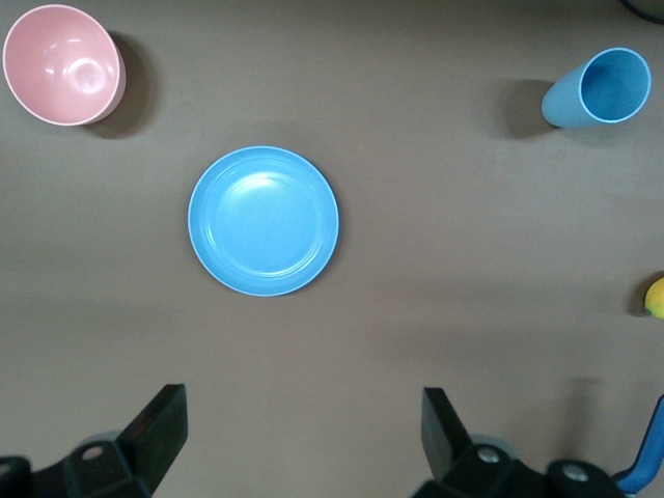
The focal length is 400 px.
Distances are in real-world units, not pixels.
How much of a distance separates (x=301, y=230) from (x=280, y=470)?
36.6 centimetres

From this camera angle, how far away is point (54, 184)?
1.771 ft

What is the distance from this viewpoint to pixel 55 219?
1.792 feet

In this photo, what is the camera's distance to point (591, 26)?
1.697 feet

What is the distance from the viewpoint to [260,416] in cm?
59.0

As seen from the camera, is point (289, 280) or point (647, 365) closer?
point (289, 280)

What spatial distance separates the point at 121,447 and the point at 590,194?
0.615 m

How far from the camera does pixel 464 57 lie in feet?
1.711

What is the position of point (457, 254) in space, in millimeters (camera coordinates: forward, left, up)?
(558, -170, -6)

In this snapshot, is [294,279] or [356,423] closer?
[294,279]

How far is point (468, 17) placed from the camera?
51.4 cm

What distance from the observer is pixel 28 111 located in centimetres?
52.7

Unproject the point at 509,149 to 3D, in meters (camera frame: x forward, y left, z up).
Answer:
(0.539, -0.236, 0.136)

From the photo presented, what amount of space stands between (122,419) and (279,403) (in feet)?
0.769

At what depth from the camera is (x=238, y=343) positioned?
0.574 m

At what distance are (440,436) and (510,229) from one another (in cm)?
48.9

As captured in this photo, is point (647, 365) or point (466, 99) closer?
point (466, 99)

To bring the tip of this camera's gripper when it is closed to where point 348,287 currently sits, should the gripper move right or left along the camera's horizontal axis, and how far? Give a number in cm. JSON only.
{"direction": "right", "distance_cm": 3.0}

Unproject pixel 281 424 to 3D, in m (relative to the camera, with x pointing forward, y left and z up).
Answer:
(0.592, 0.078, -0.258)

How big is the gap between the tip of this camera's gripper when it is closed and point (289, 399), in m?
0.455

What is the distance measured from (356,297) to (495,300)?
0.198 m

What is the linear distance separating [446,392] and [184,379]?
0.384 meters

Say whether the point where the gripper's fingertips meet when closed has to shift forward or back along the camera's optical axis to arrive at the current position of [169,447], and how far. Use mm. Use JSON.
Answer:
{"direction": "back", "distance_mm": 30}

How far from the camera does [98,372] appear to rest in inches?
22.75

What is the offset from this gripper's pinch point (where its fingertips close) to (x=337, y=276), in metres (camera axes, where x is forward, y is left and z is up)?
(0.397, -0.015, 0.024)
